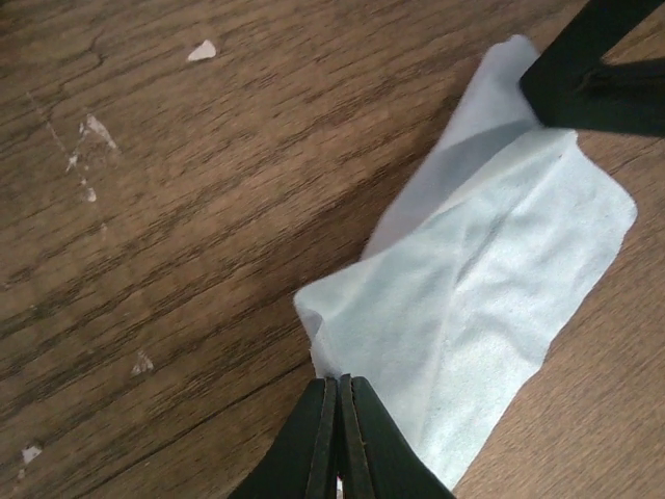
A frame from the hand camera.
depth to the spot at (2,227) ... 10.4 cm
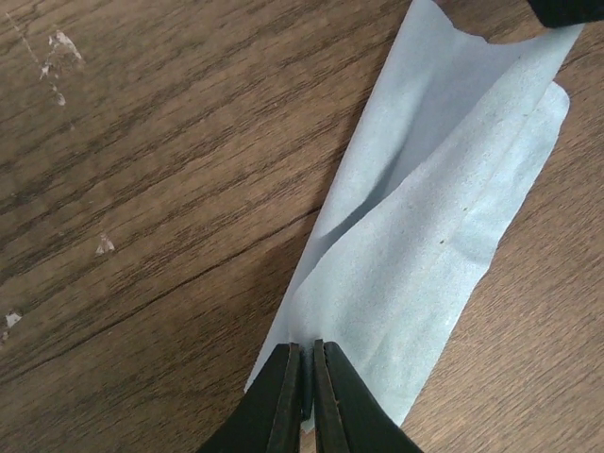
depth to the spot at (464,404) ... 11.9 cm
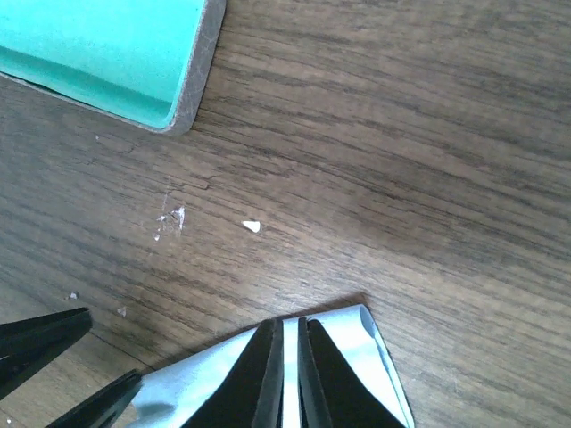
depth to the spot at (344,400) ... 5.6 cm
